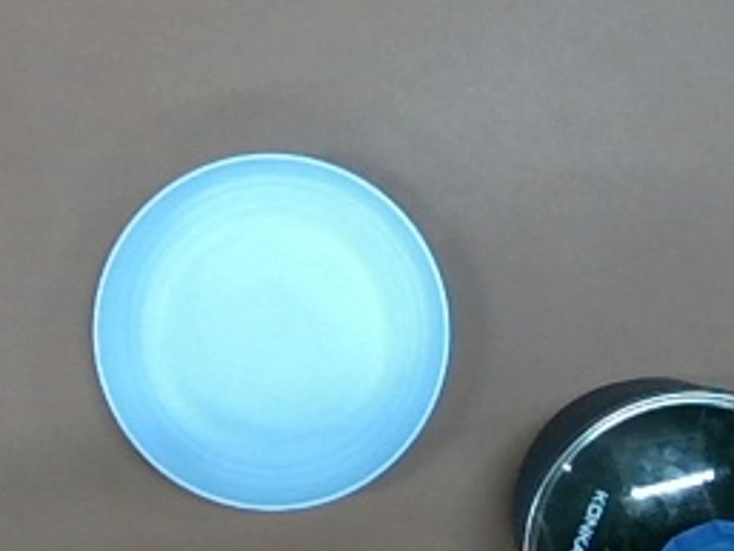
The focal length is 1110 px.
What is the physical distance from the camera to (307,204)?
0.64 metres

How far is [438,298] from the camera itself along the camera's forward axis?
629 mm

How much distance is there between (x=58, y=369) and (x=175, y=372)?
7.3 centimetres

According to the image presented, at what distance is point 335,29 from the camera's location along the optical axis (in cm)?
64.2

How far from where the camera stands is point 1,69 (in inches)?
25.39

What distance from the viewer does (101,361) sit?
621mm

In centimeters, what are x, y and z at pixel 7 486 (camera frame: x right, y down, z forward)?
(-21.7, 12.7, 65.4)

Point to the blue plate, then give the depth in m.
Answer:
(272,326), 0.644 m

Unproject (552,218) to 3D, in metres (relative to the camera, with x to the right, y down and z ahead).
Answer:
(0.106, -0.032, 0.645)

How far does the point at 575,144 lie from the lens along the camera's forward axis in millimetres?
643

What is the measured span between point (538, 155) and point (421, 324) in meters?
0.12

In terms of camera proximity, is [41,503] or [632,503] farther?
[41,503]

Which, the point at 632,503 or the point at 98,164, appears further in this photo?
the point at 98,164

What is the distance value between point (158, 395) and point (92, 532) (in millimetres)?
99

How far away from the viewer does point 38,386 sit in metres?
0.65

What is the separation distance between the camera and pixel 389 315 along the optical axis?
64.2 cm

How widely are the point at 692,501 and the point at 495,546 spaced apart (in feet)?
0.44
